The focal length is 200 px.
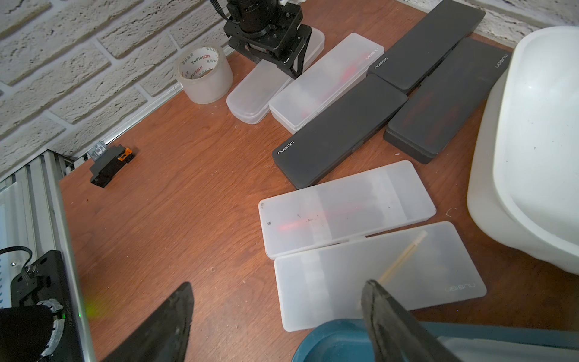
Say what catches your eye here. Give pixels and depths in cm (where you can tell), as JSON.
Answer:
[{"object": "frosted white pencil case", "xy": [253, 94], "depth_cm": 34.6}, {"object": "clear tape roll", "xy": [204, 75]}]

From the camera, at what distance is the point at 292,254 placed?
0.235 meters

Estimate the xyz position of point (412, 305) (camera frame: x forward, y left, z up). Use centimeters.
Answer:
(19.8, -12.9, -11.6)

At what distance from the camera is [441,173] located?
257mm

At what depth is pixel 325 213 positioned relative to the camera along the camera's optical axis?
24.6 cm

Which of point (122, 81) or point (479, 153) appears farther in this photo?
point (122, 81)

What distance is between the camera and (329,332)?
15.5cm

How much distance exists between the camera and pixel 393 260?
21.6 cm

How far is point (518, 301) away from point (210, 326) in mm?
322

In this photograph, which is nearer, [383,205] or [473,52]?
[383,205]

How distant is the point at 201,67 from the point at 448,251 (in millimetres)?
477

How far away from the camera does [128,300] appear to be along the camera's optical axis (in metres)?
0.269

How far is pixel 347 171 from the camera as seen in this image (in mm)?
282

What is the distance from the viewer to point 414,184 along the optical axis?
23.8 cm

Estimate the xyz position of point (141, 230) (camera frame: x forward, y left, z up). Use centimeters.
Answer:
(30.5, 20.8, -7.4)

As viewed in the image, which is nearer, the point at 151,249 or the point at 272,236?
the point at 272,236

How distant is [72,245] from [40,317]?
100 millimetres

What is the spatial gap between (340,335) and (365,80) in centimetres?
30.1
